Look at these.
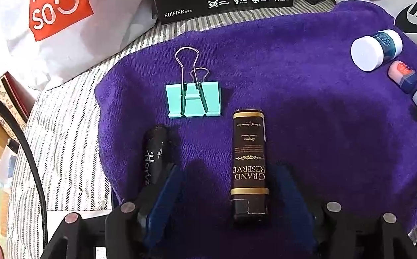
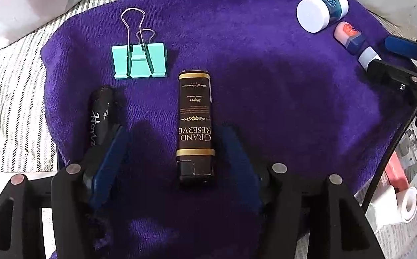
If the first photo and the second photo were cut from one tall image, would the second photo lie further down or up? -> Down
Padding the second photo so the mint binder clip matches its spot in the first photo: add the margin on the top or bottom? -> Top
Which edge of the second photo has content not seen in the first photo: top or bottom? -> Bottom
